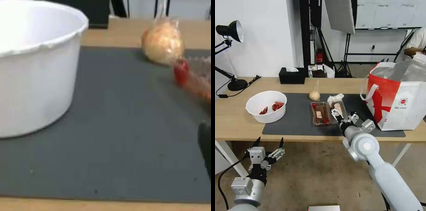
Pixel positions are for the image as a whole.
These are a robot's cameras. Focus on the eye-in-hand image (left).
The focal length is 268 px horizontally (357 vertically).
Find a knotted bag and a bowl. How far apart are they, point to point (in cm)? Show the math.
Knotted bag: at (163, 41), depth: about 50.2 cm
Bowl: at (2, 64), depth: about 28.4 cm
Difference in the image plane: about 25.6 cm
Depth difference = 50.2 - 28.4 = 21.8 cm
Straight-line distance = sqrt(difference in the image plane^2 + depth difference^2) = sqrt(25.6^2 + 21.8^2) = 33.6 cm
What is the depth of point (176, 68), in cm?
44.2
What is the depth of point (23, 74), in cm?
29.7
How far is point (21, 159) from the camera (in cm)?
30.9
